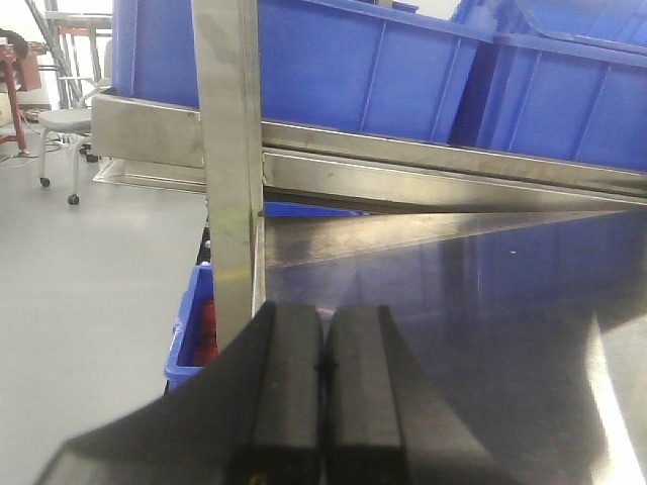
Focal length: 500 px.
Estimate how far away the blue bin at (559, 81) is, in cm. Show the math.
Real span ~ 15.0 cm
Edge pixels: (548, 156), (565, 41)
Apparent span = sqrt((565 - 548)**2 + (156 - 41)**2) = 116 px
Distance from the camera = focal length * real span / apparent span = 500 * 15.0 / 116 = 64.7 cm
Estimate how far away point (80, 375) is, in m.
1.489
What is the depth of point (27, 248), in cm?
228.1
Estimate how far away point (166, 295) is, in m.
1.939
